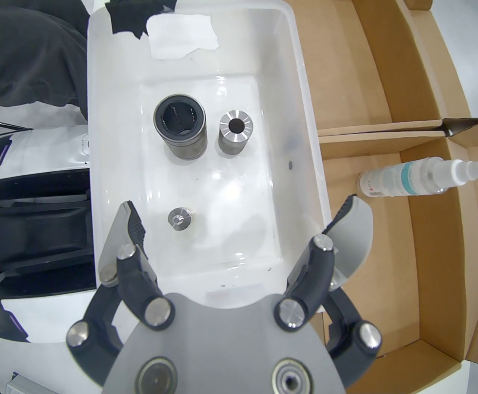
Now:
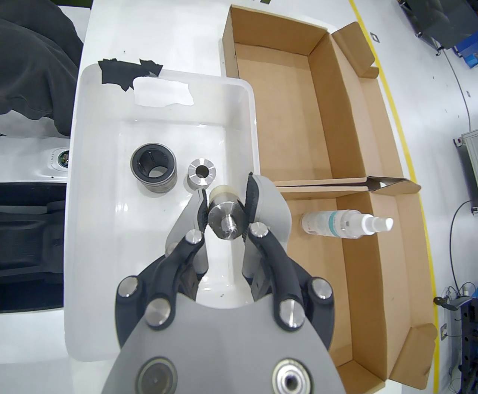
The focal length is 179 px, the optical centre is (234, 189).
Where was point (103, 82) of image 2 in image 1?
[113, 31]
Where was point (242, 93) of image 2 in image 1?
[278, 20]
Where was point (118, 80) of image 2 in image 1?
[130, 25]
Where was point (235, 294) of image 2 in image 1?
[283, 267]
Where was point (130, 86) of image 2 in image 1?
[143, 31]
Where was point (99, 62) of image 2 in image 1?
[106, 5]
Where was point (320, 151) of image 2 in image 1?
[375, 96]
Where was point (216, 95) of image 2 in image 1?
[244, 29]
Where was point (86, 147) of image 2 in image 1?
[103, 105]
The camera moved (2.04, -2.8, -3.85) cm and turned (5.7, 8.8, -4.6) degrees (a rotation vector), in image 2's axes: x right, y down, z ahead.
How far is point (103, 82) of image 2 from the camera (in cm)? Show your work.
Same point in image 1: (113, 31)
Lens distortion: too large to triangulate
Depth ≈ 20.2 cm
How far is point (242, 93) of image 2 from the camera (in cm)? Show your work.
Same point in image 1: (278, 20)
Lens distortion: too large to triangulate
Depth ≈ 23.9 cm
